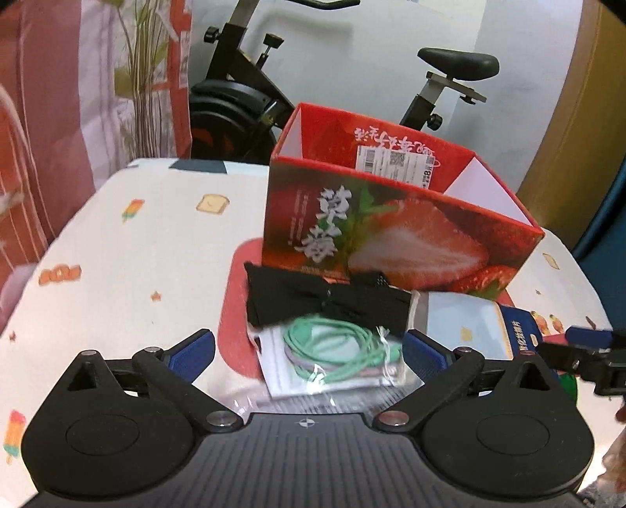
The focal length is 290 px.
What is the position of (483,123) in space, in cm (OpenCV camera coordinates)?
(59.5, -47.7, 77.9)

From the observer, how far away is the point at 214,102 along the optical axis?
2.353 feet

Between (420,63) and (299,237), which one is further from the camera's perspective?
(420,63)

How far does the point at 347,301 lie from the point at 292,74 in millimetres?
984

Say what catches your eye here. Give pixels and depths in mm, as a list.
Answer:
- table (117, 254): 290 mm
- red mat (238, 312): 271 mm
- red strawberry box (391, 238): 278 mm
- exercise bike (250, 97): 716 mm

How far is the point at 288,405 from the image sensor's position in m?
0.18

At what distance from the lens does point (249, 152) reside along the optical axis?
826 millimetres

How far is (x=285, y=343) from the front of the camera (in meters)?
0.23

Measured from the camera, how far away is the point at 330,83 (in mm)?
933

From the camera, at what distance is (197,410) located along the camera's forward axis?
0.203 feet

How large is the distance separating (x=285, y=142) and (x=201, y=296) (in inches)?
6.92

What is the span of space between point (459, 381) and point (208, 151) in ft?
3.02

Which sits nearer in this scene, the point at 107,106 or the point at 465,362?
the point at 465,362

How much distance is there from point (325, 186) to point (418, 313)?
15.2 centimetres

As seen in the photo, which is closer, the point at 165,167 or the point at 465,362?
the point at 465,362

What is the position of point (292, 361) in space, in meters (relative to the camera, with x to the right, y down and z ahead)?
(-0.012, 0.075, 0.216)

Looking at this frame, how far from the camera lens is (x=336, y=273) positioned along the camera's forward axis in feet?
1.04

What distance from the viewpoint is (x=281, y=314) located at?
24.6cm
